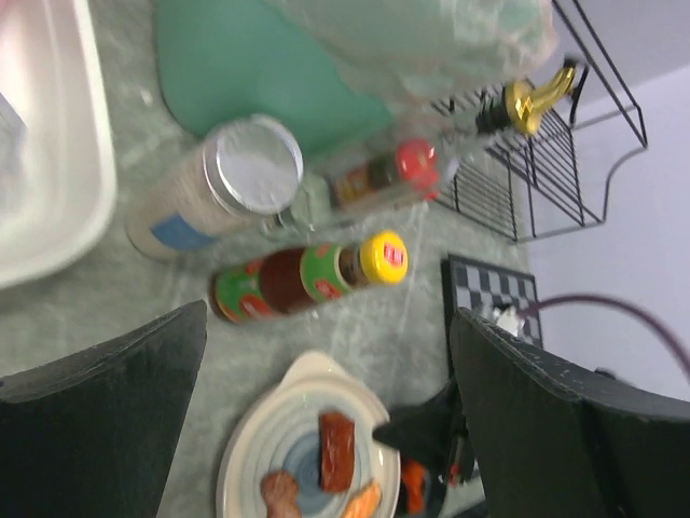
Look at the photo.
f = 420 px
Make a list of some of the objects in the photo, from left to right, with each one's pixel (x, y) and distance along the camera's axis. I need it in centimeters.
1. white plastic tub: [50, 69], 28.2 cm
2. green container: [220, 60], 31.1 cm
3. metal can: [245, 173], 23.9 cm
4. white plate: [279, 431], 37.6 cm
5. brown food piece: [279, 487], 35.6 cm
6. brown sauce bottle: [289, 281], 29.2 cm
7. brown food piece: [336, 431], 39.3 cm
8. clear glass bottle: [408, 162], 37.8 cm
9. black wire rack: [501, 193], 84.1 cm

